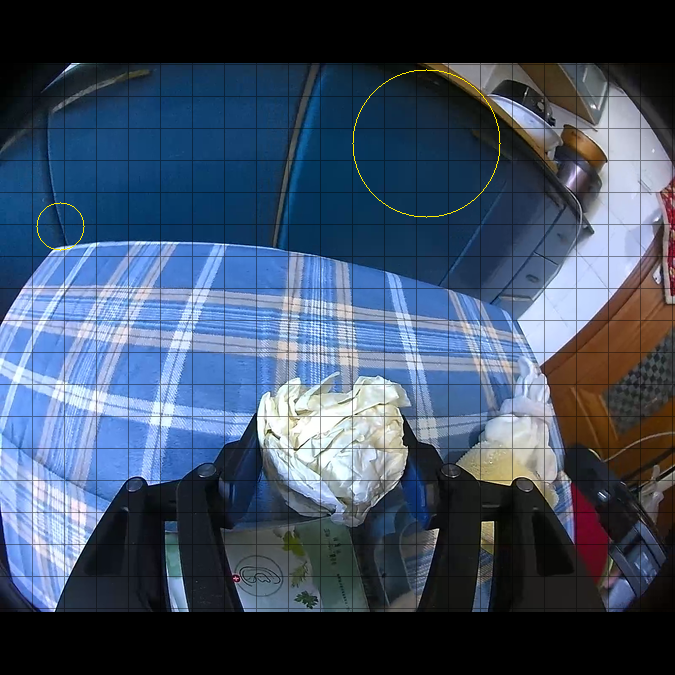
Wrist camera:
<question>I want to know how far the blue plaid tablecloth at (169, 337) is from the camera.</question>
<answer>roughly 138 millimeters</answer>
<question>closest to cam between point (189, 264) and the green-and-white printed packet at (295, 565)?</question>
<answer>the green-and-white printed packet at (295, 565)</answer>
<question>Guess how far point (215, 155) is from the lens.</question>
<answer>roughly 248 millimeters</answer>
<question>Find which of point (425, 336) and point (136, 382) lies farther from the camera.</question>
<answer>point (425, 336)</answer>
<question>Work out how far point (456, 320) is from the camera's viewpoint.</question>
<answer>roughly 212 millimeters</answer>
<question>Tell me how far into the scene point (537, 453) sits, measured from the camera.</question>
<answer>roughly 115 millimeters</answer>
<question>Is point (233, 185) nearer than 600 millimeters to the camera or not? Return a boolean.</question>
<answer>true</answer>
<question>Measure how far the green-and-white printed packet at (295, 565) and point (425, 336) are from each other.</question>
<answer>roughly 173 millimeters</answer>
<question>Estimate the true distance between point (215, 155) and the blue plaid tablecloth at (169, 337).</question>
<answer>roughly 280 millimeters</answer>
